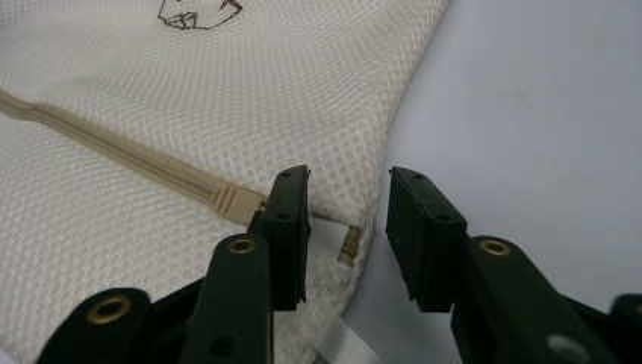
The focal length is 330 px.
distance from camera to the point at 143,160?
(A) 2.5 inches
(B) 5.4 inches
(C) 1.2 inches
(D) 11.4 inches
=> (B)
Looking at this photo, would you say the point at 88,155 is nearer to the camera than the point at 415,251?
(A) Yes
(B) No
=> (B)
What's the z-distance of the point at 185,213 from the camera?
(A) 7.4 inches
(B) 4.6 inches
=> (B)
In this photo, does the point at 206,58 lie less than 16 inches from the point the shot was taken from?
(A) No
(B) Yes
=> (B)
